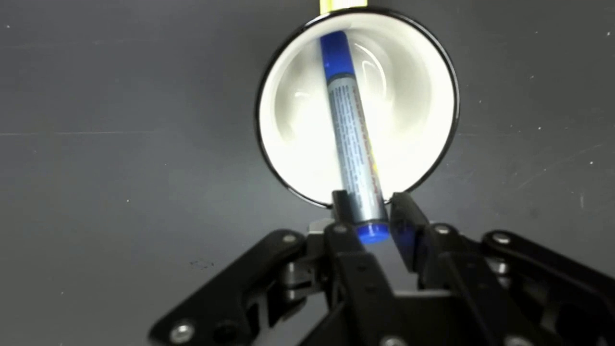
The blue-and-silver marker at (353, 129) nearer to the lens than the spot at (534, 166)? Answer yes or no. Yes.
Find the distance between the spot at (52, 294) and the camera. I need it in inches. 12.0in.
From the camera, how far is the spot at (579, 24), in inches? 9.5in.
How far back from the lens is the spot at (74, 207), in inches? 10.9in.
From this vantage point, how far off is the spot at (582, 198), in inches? 11.5in.
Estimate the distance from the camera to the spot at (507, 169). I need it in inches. 11.0in.
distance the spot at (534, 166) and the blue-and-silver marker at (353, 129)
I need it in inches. 7.2in.
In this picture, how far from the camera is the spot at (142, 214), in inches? 11.1in.
